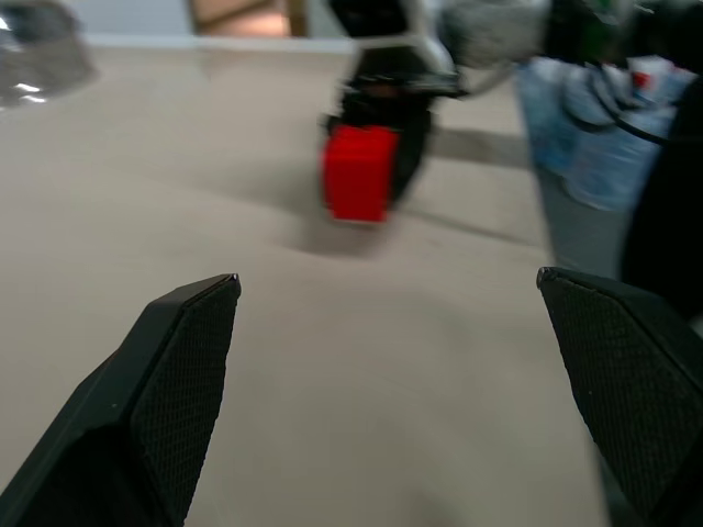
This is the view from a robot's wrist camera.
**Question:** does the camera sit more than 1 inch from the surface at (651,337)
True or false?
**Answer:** True

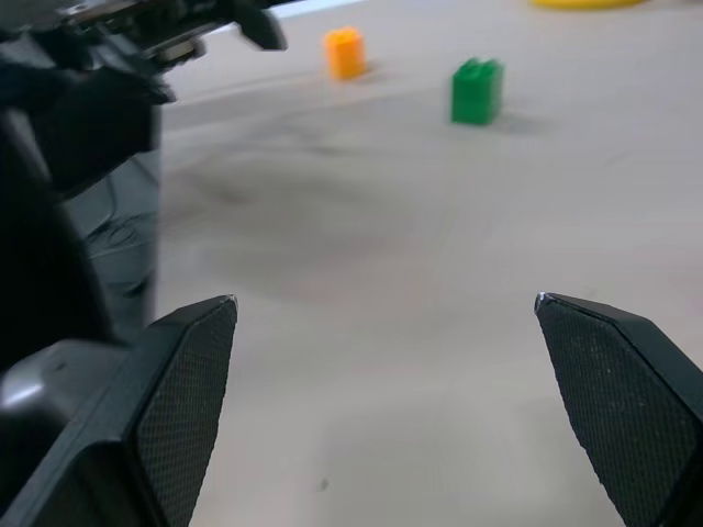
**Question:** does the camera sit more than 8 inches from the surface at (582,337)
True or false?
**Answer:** False

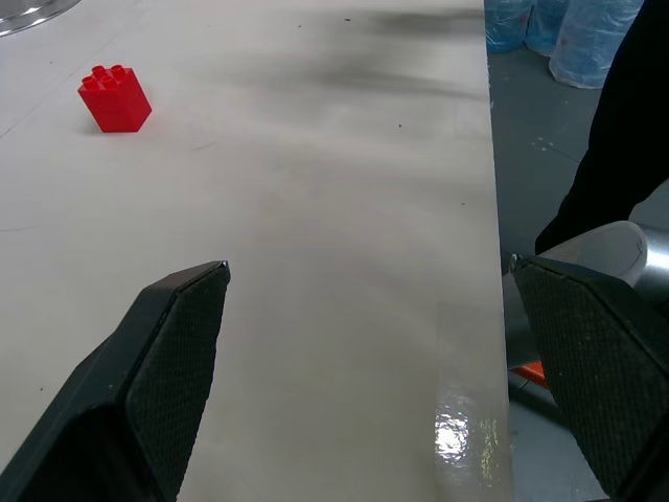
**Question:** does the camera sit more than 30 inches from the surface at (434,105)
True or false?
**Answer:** False

